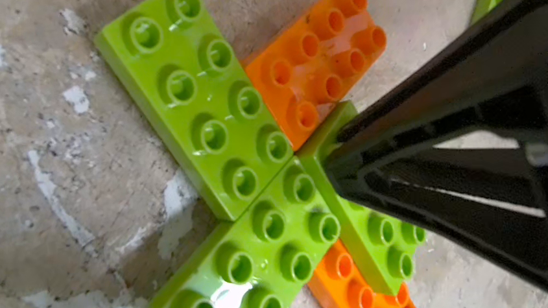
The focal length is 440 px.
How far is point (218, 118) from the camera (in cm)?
12.9
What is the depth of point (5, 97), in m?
0.12
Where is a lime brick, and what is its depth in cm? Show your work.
Position in the image: (170, 57)
Endpoints: (137, 6), (264, 186)
Span in the image = sqrt((264 - 137)^2 + (186 - 6)^2) = 220 px
Real span ≈ 6.2 cm
Distance from the camera = focal length * real span / span in the image = 440 * 6.2 / 220 = 12.4 cm
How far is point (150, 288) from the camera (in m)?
0.13
